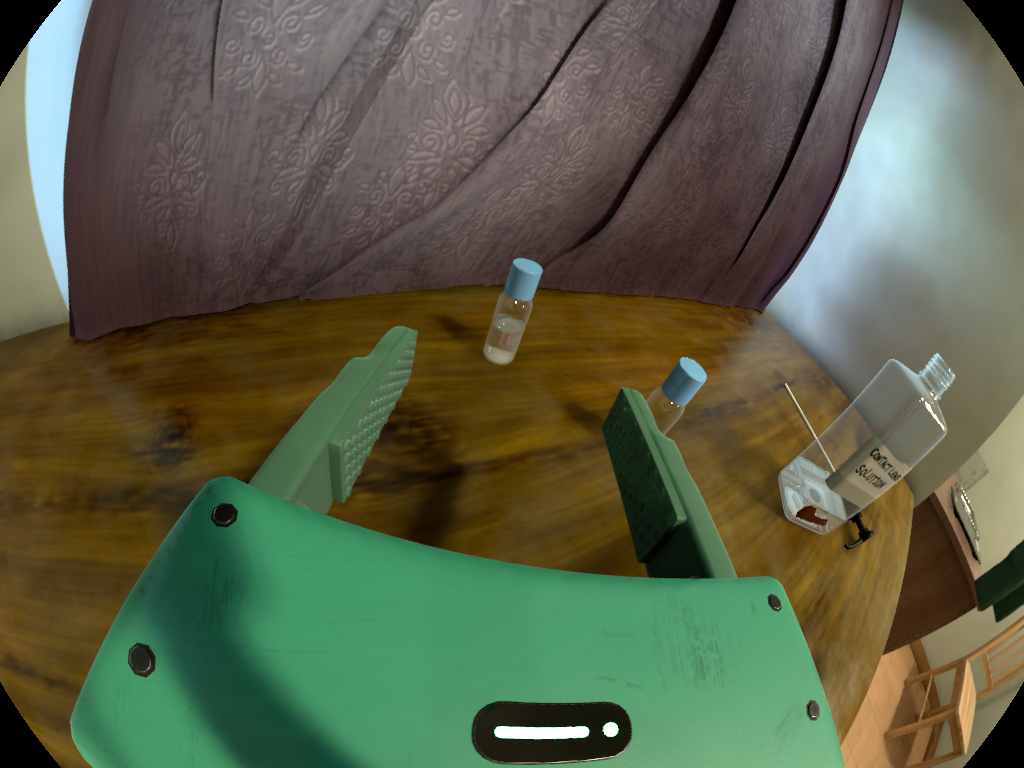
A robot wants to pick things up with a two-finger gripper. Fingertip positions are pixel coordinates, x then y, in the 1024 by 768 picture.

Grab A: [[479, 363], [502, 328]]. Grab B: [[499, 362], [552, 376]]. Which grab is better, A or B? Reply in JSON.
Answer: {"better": "A", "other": "finger_hits_object"}

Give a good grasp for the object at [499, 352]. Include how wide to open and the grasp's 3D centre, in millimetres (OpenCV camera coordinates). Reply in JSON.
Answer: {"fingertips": [[474, 339], [527, 357]], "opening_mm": 48, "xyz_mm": [-10, -31, 305]}

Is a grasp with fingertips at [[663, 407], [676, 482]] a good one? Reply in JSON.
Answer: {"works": false, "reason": "finger_hits_object"}

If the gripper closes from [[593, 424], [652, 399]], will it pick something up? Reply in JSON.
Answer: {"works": false, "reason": "finger_hits_object"}

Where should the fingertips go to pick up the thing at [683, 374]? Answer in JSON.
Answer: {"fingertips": [[645, 380], [693, 419]]}

